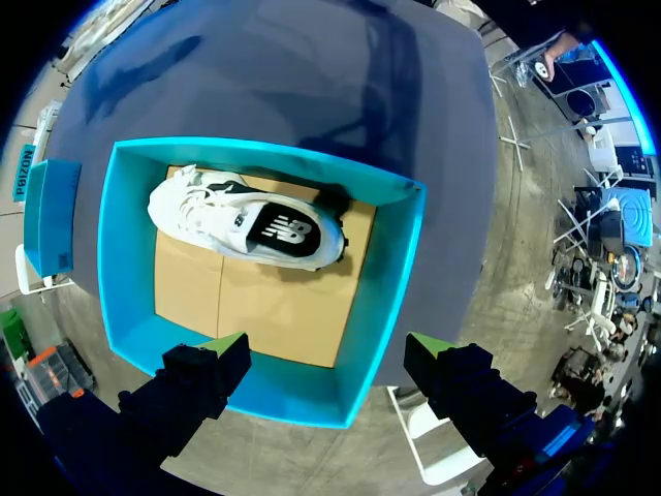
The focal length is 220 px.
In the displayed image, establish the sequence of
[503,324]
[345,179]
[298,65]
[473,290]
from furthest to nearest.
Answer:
1. [503,324]
2. [473,290]
3. [298,65]
4. [345,179]

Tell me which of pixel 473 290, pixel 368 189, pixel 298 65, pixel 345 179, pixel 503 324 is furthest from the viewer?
pixel 503 324

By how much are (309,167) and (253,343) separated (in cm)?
28.9

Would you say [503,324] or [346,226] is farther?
[503,324]

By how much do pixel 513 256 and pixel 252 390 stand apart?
1.811 m

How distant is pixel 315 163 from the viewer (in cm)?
18.3

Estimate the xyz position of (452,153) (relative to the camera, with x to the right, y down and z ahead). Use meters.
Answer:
(0.221, -0.177, 0.315)

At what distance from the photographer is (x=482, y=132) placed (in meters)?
0.313

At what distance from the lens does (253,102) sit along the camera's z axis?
282 millimetres

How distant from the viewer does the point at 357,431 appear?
1340mm

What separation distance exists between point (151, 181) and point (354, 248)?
0.346 m

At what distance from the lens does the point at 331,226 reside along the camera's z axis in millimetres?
200

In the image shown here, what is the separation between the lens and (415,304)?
1.132ft

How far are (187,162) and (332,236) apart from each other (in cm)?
24.7

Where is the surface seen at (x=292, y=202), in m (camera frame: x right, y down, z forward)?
(-0.037, -0.053, 0.221)

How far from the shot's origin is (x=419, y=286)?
1.119ft

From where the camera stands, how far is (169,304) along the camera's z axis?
1.023ft

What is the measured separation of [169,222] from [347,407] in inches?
12.82

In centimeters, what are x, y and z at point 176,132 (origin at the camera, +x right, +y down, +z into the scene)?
(-27.4, -21.6, 27.6)

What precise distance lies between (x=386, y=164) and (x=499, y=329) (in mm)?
1812

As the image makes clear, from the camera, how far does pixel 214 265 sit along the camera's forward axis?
311 millimetres

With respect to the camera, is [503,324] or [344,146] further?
[503,324]

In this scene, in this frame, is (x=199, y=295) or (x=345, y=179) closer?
(x=345, y=179)
